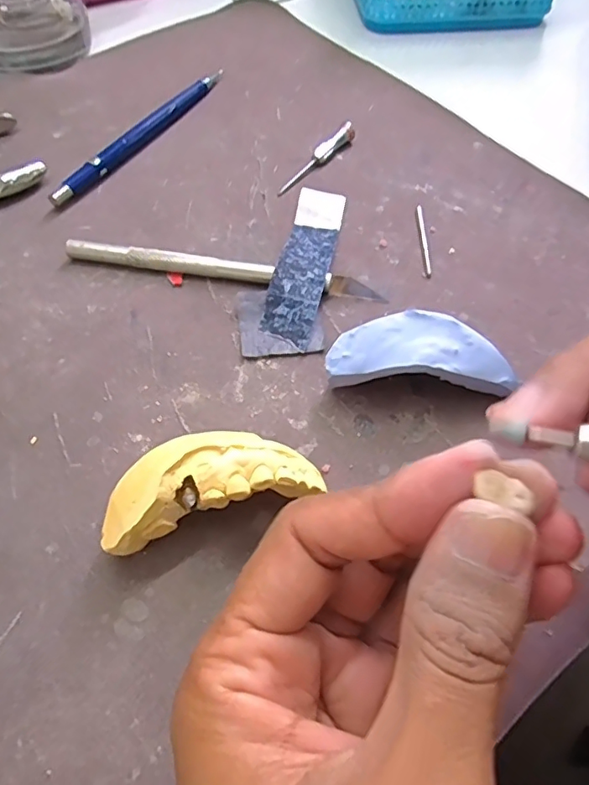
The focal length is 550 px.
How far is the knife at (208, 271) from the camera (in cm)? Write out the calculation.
Edges: (65, 248), (373, 289)
True size across the line of sight ≈ 13.3 cm
Size in pixels = √((373 − 65)² + (289 − 248)²) = 311 px
Distance from the camera = focal length × true size / size in pixels = 550 × 13.3 / 311 = 23.5 cm
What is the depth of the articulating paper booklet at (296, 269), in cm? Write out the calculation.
Edges: (302, 187), (275, 356)
True size across the line of sight ≈ 7.4 cm
Size in pixels = √((302 − 275)² + (356 − 187)²) = 171 px
Distance from the camera = focal length × true size / size in pixels = 550 × 7.4 / 171 = 23.8 cm
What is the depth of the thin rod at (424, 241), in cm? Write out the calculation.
Edges: (418, 205), (429, 278)
True size across the line of sight ≈ 3.4 cm
Size in pixels = √((429 − 418)² + (278 − 205)²) = 74 px
Distance from the camera = focal length × true size / size in pixels = 550 × 3.4 / 74 = 25.3 cm
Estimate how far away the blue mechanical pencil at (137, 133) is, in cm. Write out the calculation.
Edges: (52, 204), (222, 74)
True size across the line of sight ≈ 11.2 cm
Size in pixels = √((222 − 52)² + (204 − 74)²) = 214 px
Distance from the camera = focal length × true size / size in pixels = 550 × 11.2 / 214 = 28.8 cm
